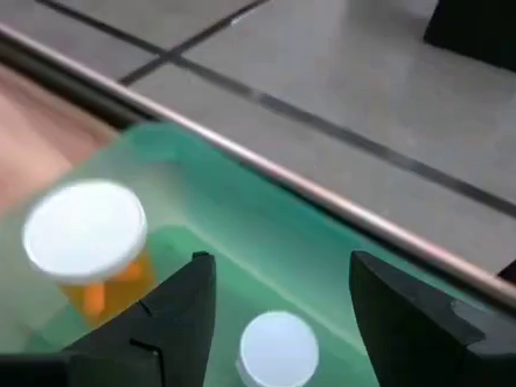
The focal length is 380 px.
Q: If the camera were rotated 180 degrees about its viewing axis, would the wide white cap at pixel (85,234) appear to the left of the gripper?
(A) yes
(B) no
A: (B) no
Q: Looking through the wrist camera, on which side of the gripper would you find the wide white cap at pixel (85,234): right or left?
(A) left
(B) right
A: (A) left
